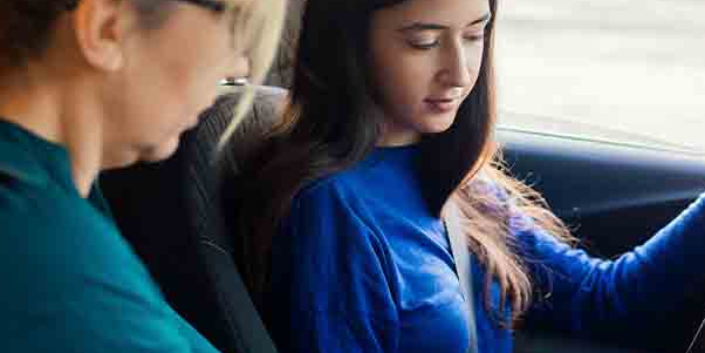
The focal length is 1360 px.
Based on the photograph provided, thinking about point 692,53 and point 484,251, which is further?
point 692,53

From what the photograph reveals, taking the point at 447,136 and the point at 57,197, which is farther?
the point at 447,136

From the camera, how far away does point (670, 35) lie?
726 cm

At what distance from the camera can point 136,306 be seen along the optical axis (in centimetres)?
108

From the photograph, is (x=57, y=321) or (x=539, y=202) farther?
(x=539, y=202)

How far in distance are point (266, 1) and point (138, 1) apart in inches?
4.5

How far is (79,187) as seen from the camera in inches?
45.9

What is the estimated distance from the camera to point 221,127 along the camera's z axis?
1810 millimetres

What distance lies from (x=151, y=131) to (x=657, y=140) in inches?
70.4

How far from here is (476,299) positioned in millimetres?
1947

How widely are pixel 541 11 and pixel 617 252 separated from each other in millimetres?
5558

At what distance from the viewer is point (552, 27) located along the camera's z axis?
7425 millimetres

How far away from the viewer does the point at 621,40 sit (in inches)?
281

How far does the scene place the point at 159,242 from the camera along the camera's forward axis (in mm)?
1739

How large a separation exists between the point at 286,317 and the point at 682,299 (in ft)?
2.80

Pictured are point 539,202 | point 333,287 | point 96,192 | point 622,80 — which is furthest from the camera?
point 622,80

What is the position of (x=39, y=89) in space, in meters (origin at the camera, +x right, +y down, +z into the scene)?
(-0.26, -0.07, 1.13)

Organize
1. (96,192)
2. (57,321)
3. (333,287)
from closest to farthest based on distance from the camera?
(57,321) → (96,192) → (333,287)

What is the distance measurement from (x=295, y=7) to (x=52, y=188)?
2.76 feet

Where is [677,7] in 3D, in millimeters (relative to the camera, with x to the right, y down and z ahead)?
(1977, -1027, 8175)

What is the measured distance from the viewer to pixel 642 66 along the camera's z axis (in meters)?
6.33

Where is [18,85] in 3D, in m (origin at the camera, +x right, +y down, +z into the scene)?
(-0.27, -0.07, 1.13)

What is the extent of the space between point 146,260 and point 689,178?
1.20 metres
